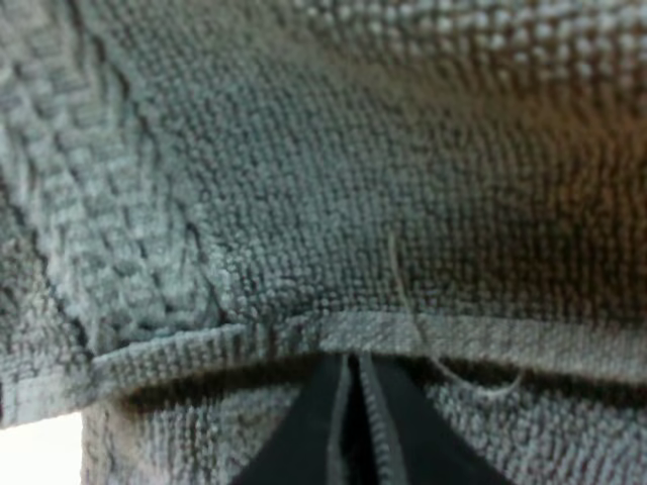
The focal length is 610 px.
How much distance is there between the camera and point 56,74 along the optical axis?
13.5 centimetres

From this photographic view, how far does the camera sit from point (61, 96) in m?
0.137
